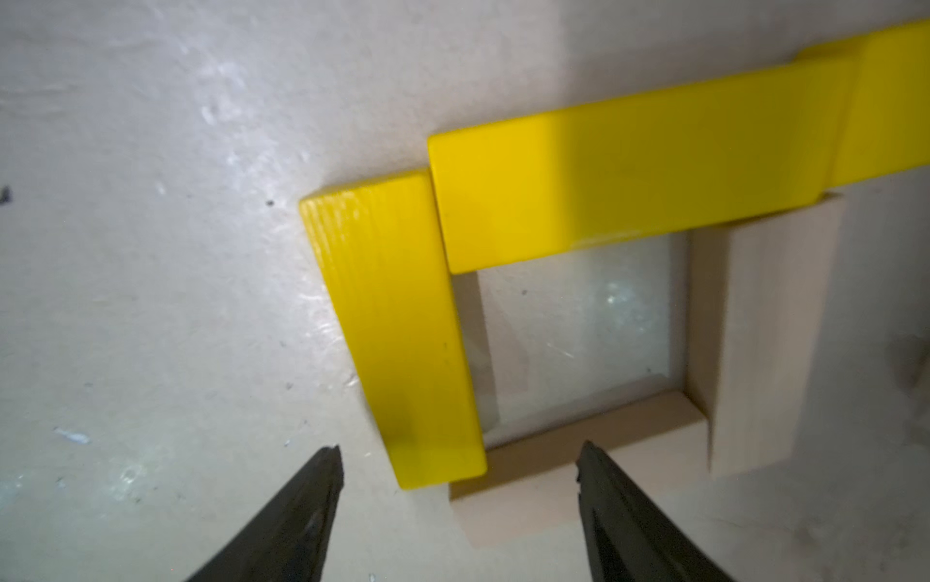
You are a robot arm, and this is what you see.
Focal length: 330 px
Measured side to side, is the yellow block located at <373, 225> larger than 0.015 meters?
yes
